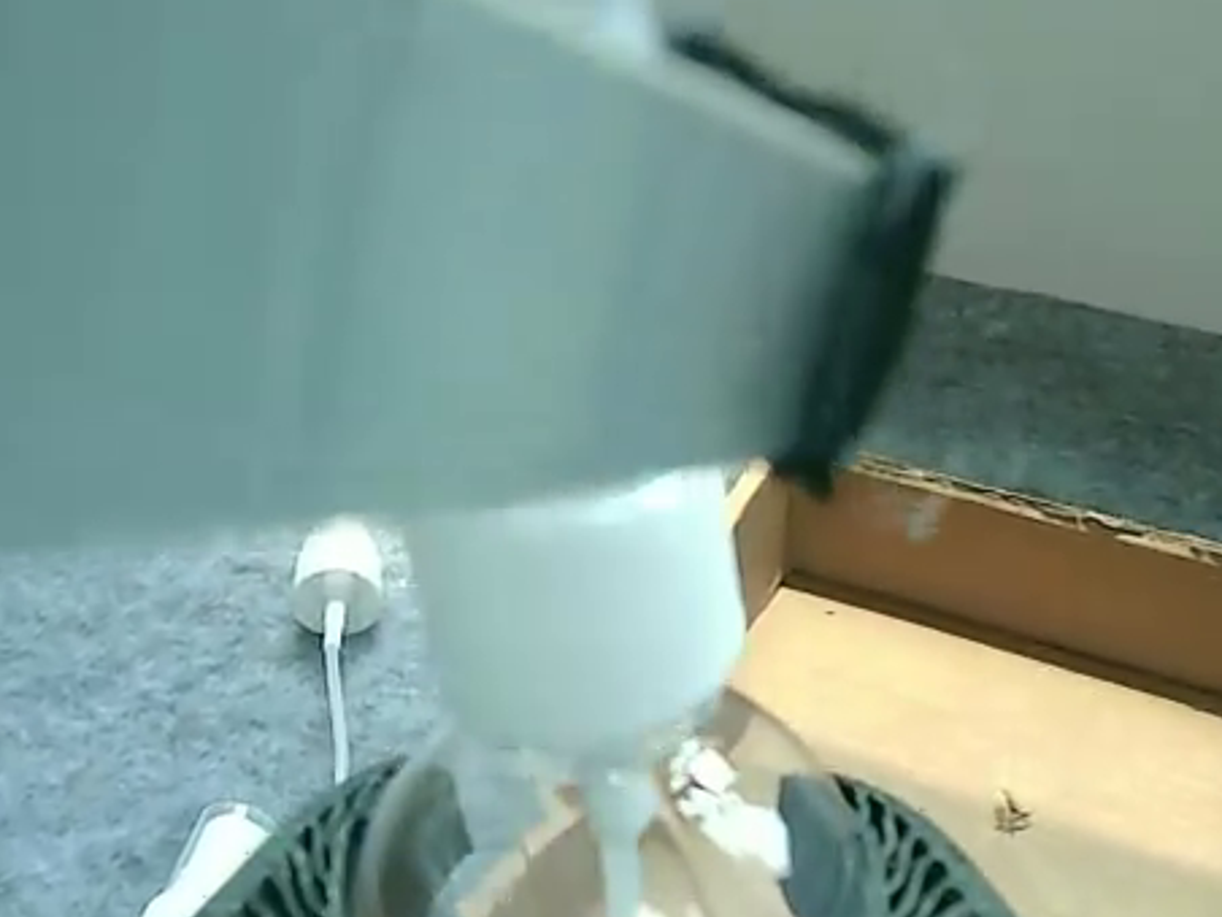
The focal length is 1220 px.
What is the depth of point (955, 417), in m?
0.39
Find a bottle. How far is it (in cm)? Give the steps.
Pixel: (612, 883)
Endpoints: (366, 835), (852, 835)
Span in the image = 852 − 366 = 486 px
Physical span ≈ 3.9 cm
Depth = focal length × physical span / span in the image = 1220 × 3.9 / 486 = 9.8 cm
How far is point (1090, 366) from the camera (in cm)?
41.4
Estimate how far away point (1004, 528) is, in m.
0.31
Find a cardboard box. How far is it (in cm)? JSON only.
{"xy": [1199, 715], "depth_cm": 29.4}
